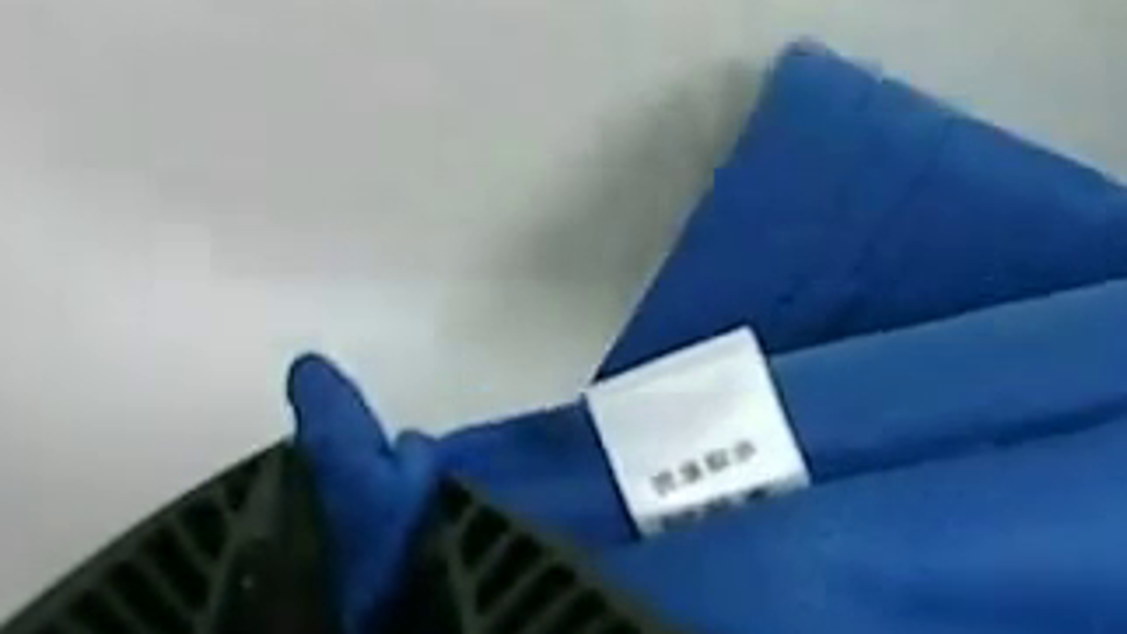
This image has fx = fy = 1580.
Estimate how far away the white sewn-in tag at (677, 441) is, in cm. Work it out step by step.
Real span: about 1.7 cm
Endpoints: (611, 467), (781, 402)
Apparent span = sqrt((781 - 611)^2 + (467 - 402)^2) = 182 px
Distance from the camera = focal length * real span / apparent span = 1580 * 1.7 / 182 = 14.8 cm
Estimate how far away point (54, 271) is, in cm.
21.0
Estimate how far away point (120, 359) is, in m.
0.212
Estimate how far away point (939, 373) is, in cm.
15.4
